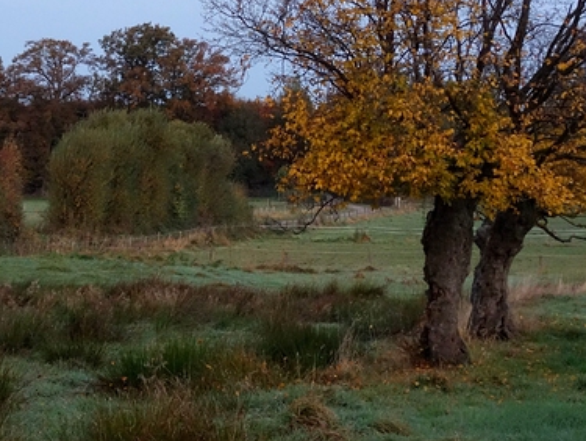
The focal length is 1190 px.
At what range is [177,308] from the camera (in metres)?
17.3

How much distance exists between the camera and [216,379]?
35.7 feet

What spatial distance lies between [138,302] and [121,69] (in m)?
56.7

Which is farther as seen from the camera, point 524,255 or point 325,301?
point 524,255

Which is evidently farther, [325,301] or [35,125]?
[35,125]

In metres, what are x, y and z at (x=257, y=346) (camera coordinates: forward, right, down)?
(13.38, -0.41, 1.40)

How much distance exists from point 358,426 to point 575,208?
23.0 ft

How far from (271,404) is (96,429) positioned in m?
2.96

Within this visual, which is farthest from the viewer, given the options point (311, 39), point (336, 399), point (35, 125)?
point (35, 125)

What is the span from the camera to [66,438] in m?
7.52

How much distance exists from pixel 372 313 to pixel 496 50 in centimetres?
558

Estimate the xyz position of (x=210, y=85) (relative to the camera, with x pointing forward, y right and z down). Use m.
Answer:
(69.65, -4.89, -7.99)

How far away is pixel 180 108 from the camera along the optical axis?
234ft

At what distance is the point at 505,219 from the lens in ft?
55.2

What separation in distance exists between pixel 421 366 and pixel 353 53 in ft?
12.2

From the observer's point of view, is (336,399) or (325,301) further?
(325,301)

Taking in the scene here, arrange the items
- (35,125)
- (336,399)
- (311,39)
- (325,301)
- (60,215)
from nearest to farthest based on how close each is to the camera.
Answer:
1. (336,399)
2. (311,39)
3. (325,301)
4. (60,215)
5. (35,125)

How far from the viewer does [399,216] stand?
7948 cm

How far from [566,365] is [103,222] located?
32342 millimetres

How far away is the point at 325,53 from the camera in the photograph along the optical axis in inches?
538

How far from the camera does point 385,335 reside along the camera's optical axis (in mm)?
17180

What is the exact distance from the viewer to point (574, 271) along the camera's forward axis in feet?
124

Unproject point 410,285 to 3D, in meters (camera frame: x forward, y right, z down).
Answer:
(27.33, 2.62, 1.45)
